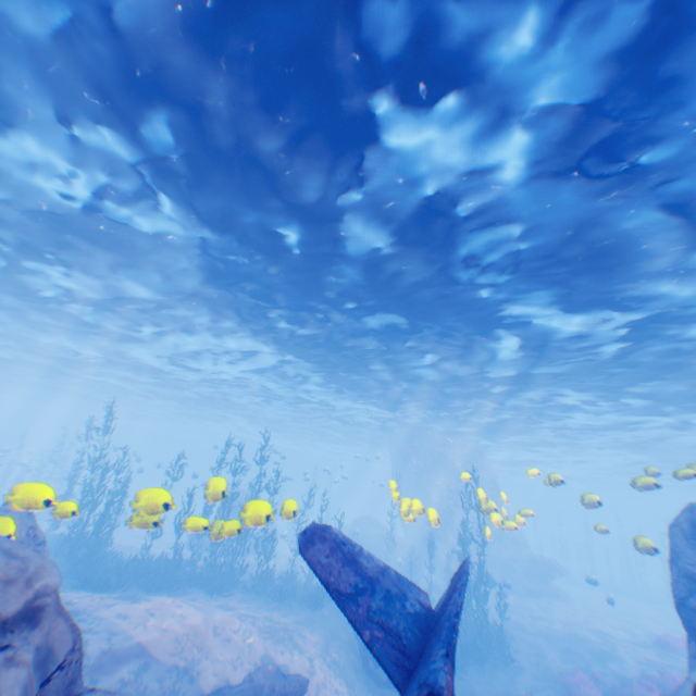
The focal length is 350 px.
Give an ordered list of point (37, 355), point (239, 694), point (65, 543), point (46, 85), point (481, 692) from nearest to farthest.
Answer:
point (46, 85) → point (239, 694) → point (481, 692) → point (65, 543) → point (37, 355)

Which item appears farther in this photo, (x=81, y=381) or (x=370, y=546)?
(x=81, y=381)

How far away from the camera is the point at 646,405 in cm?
2111

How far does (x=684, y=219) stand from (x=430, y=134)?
706cm

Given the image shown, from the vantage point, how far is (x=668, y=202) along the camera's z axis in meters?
8.61

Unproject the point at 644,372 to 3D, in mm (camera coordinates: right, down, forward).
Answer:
(14636, 1208, 17188)

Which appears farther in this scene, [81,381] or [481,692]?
[81,381]

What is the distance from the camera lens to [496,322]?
584 inches

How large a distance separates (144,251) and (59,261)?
4901 millimetres

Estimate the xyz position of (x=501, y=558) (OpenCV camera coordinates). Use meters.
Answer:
(13.43, 18.37, 30.38)

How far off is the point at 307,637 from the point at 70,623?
12.9 meters

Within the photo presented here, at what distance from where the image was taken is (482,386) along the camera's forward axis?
72.5ft

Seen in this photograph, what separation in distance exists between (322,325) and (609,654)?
21709 millimetres

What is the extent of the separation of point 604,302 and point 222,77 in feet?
44.8

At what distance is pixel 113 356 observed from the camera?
1073 inches

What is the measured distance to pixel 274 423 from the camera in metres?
44.8

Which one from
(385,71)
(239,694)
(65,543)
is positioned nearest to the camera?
(385,71)

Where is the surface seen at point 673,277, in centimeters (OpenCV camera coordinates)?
(1024, -221, 1095)

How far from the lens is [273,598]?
17.5 meters

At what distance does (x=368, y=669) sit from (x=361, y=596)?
39.7ft

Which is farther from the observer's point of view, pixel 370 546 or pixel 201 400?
pixel 201 400

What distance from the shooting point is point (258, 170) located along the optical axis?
9.41 meters

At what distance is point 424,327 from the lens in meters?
16.1
